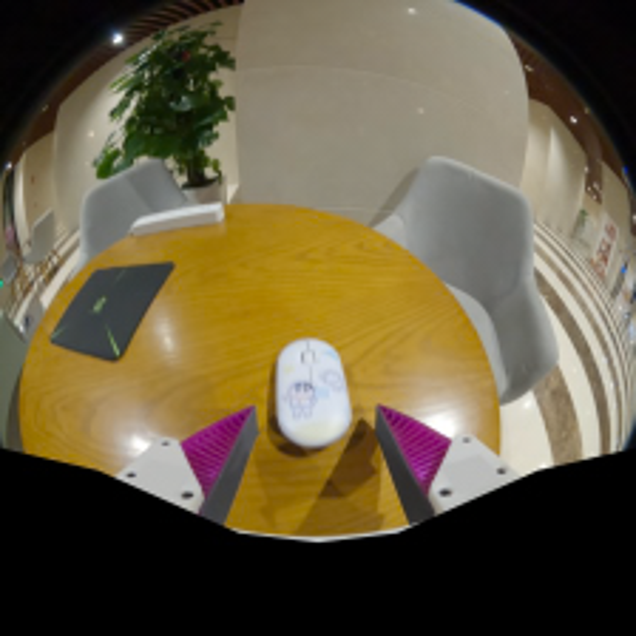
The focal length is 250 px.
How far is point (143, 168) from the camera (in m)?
0.763
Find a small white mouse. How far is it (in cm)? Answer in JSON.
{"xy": [313, 396], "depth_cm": 19.0}
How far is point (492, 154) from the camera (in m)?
0.754
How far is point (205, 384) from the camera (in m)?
0.220
